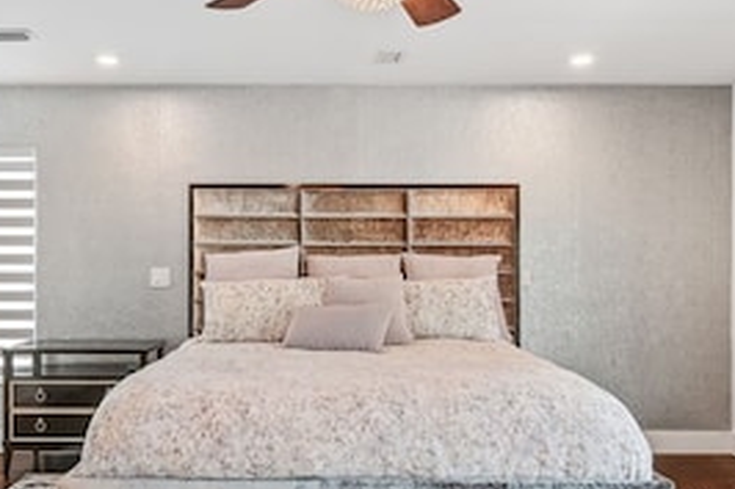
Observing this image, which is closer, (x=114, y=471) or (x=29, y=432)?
(x=114, y=471)

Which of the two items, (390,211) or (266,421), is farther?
(390,211)

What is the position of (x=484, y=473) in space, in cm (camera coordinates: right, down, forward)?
(40, 80, 316)

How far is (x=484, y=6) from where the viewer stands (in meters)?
4.10

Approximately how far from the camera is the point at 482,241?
19.4 feet

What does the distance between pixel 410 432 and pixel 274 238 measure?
9.32 feet

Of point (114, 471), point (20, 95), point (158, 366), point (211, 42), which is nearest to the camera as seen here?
point (114, 471)

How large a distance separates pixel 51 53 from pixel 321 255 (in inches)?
80.1

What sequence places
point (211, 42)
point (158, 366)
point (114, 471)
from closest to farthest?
1. point (114, 471)
2. point (158, 366)
3. point (211, 42)

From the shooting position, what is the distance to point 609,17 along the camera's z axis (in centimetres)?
434

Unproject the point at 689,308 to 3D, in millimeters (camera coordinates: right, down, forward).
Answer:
(2093, 418, 6020)

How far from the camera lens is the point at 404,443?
316 centimetres

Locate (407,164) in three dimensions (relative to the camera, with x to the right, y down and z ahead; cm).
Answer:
(25, -52, 588)

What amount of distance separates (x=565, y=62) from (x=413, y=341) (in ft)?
6.16

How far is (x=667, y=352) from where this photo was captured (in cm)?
600

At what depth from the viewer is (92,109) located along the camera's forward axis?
5.77 m

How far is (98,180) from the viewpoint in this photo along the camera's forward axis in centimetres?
576

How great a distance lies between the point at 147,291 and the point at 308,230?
3.68 feet

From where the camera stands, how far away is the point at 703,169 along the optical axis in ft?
19.8

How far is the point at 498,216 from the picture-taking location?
19.4 feet

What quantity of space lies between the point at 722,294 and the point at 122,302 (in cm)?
393

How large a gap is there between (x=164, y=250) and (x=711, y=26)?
11.3 ft

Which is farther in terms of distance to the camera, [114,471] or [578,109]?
[578,109]
